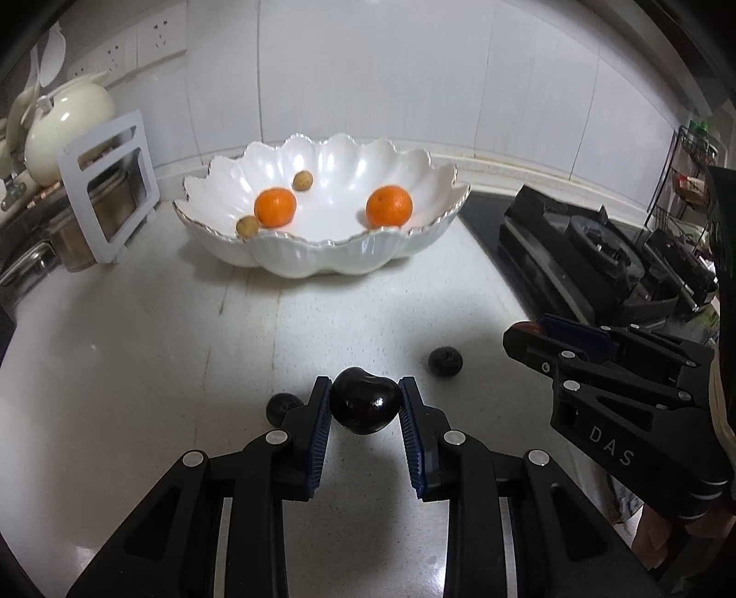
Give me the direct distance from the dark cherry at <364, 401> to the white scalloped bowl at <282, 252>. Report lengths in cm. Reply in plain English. A straight line from the dark cherry at <364, 401> to the white scalloped bowl at <282, 252> would be 10.5 cm long.
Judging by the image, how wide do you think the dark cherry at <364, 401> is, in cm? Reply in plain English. Side to side, the width of the dark cherry at <364, 401> is about 2.8 cm.
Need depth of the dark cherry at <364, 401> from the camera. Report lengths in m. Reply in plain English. Seen from the camera, the dark cherry at <364, 401> lies at a depth of 0.102 m.
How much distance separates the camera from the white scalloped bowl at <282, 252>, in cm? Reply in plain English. From the lens, the white scalloped bowl at <282, 252> is about 16.3 cm away.
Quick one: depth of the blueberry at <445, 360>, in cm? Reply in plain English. Measured from the camera, the blueberry at <445, 360> is 17.2 cm away.
